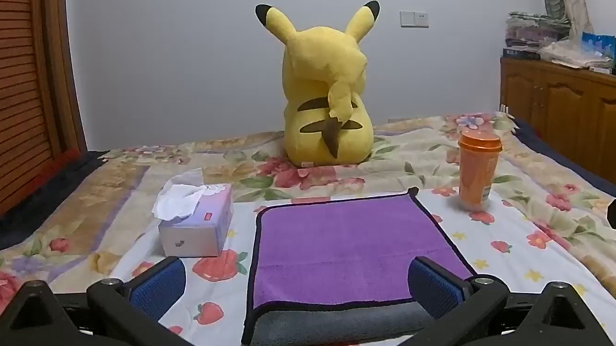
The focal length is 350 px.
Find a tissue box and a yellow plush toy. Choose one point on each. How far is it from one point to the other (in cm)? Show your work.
Tissue box: at (198, 221), depth ~ 48.9 cm
Yellow plush toy: at (324, 95), depth ~ 84.3 cm
Offset in the image plane ~ 34.1 cm
Depth offset = 84.3 - 48.9 = 35.4 cm
Straight-line distance = sqrt(offset in the image plane**2 + depth offset**2) = sqrt(34.1**2 + 35.4**2) = 49.2 cm
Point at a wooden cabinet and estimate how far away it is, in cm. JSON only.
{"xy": [585, 123], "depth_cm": 117.5}
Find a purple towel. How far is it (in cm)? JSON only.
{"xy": [352, 249], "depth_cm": 49.7}
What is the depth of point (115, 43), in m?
1.638
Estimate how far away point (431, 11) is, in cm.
169.4
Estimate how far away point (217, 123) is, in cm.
185.8
